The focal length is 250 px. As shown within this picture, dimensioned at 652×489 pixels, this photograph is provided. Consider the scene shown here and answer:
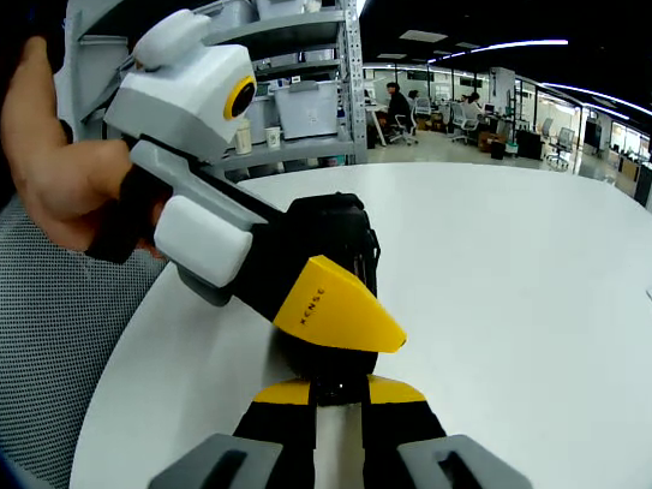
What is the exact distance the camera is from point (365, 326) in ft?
0.28

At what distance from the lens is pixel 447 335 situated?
14.3 cm

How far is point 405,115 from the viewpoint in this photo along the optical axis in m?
3.98

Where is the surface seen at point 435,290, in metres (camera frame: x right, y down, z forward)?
(0.083, 0.035, 0.179)

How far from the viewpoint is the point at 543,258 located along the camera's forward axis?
0.19 metres

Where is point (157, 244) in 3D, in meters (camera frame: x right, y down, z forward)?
(-0.055, -0.001, 0.070)

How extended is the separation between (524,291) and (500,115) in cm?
515.5

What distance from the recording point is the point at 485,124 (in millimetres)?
3576

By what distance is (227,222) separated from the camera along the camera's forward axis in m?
0.08

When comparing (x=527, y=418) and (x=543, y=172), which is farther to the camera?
(x=543, y=172)

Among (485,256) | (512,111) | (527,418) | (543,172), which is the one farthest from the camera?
(512,111)

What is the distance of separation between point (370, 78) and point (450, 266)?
606.6 centimetres

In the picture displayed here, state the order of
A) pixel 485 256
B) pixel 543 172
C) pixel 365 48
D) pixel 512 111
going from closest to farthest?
pixel 485 256
pixel 543 172
pixel 512 111
pixel 365 48

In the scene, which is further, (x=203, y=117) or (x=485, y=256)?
(x=485, y=256)

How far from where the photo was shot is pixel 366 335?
0.280 ft

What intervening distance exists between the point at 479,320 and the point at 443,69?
6.65 metres

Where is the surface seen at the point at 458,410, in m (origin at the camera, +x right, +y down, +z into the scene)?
(0.069, 0.087, 0.099)

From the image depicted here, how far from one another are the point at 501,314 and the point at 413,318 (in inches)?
2.70

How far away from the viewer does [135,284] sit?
0.776 feet

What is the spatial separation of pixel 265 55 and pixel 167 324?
151.1cm

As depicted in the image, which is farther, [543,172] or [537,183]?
[543,172]

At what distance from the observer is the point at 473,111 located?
3685 mm

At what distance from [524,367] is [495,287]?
0.250ft
